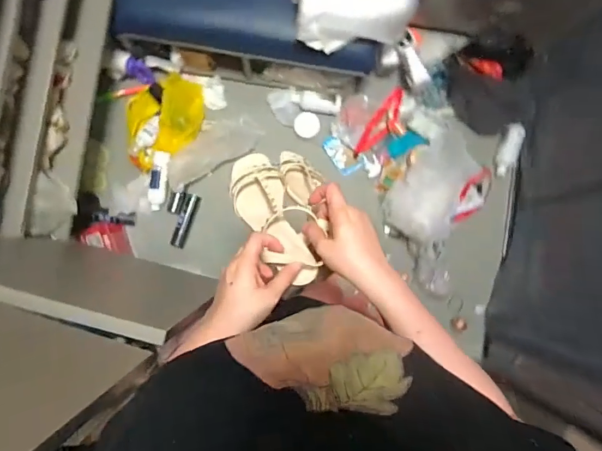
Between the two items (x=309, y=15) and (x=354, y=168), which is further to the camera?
(x=354, y=168)

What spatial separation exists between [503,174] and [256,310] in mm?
1293

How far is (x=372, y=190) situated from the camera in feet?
4.92

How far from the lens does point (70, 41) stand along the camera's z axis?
1.10m

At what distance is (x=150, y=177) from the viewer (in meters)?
1.41

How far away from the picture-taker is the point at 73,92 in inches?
44.27

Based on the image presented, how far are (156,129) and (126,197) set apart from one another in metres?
0.25

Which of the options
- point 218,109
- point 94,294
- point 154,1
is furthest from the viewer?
point 218,109

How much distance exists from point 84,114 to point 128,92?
0.32 m

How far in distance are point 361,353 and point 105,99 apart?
4.572 feet

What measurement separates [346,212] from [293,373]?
0.23 meters

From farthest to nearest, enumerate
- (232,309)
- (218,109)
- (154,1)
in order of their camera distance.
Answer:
1. (218,109)
2. (154,1)
3. (232,309)

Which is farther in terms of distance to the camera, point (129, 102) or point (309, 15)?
point (129, 102)

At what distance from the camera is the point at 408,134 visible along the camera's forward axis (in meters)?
1.48

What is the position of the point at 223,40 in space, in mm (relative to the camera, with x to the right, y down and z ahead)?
(-258, -618, 1418)

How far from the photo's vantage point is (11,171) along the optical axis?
962 millimetres

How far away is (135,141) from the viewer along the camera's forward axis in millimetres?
1397

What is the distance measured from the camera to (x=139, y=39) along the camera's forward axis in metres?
1.33

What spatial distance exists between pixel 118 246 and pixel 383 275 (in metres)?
1.14

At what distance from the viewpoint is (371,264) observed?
0.50 metres

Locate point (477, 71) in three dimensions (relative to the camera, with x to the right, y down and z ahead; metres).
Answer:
(0.546, -0.479, 1.346)

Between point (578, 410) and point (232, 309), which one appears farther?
point (578, 410)

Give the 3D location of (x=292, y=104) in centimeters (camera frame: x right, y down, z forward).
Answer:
(-2.9, -41.5, 146.3)
